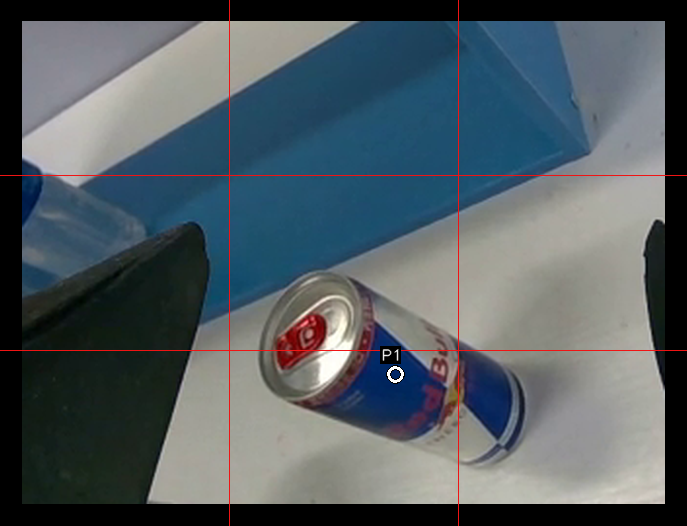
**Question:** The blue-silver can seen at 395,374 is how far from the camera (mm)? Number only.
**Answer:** 295

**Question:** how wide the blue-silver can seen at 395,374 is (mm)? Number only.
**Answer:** 49

